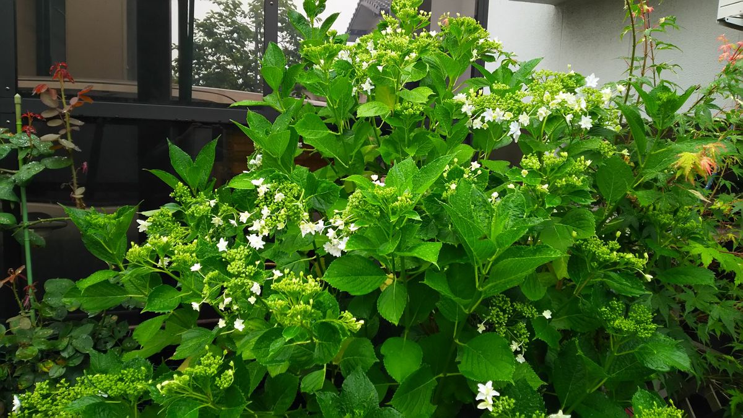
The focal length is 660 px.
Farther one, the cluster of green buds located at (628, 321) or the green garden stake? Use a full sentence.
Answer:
Between the cluster of green buds located at (628, 321) and the green garden stake, the one lying at greater depth is the green garden stake.
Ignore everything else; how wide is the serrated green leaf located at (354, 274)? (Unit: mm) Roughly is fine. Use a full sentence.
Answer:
The serrated green leaf located at (354, 274) measures 65 millimetres across.
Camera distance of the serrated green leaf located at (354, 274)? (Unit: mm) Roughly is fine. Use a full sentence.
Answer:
The distance between the lens and the serrated green leaf located at (354, 274) is 1107 millimetres.
